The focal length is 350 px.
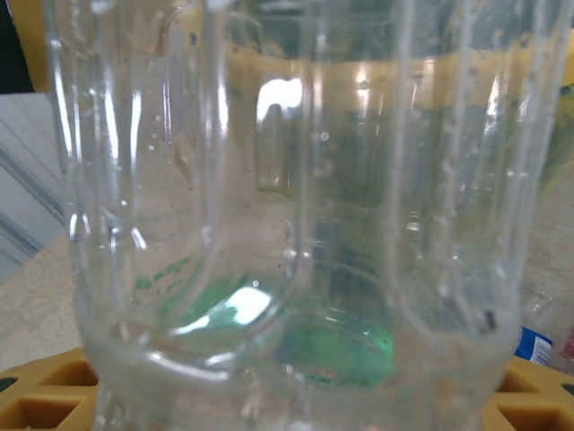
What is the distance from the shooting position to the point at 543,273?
0.369 m

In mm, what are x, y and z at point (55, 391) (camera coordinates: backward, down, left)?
(-60, 30, 39)

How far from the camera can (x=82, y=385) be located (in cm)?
6.5

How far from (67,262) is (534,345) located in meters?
0.588

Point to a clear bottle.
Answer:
[287,225]

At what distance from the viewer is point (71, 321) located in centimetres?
45.7

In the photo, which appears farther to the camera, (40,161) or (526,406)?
(40,161)

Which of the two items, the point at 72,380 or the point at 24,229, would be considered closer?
the point at 72,380

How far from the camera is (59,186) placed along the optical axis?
61.5cm

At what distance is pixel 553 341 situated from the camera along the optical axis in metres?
0.327

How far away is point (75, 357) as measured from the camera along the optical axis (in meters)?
0.071

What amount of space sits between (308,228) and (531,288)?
320mm

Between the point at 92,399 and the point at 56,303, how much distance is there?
51.8 cm

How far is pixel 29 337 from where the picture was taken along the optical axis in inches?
17.94

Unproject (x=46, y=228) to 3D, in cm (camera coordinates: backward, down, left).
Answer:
(-62.4, 2.7, 42.5)

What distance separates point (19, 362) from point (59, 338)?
0.165 feet

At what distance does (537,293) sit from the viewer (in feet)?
1.174
